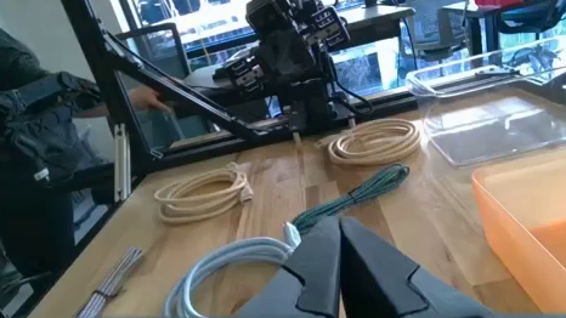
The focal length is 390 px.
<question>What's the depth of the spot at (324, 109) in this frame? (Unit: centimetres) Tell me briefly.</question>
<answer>Measured from the camera, the spot at (324, 109) is 74.7 cm away.</answer>
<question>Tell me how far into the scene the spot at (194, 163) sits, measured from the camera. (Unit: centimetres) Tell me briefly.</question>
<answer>The camera sees the spot at (194, 163) at a depth of 79.1 cm.</answer>
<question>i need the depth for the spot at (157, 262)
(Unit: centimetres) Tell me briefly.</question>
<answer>The camera is separated from the spot at (157, 262) by 47.8 cm.</answer>
